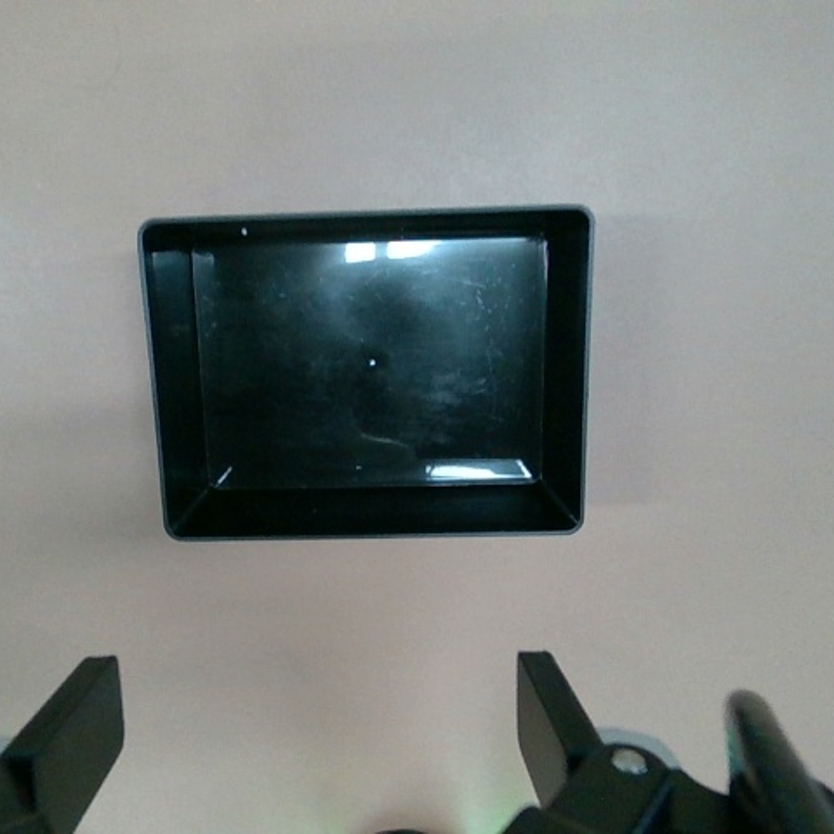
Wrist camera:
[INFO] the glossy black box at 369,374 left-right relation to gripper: Right.
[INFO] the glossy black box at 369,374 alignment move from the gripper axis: Right by 1.9 cm, then up by 4.9 cm.
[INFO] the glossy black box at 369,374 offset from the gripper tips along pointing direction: 43.7 cm.
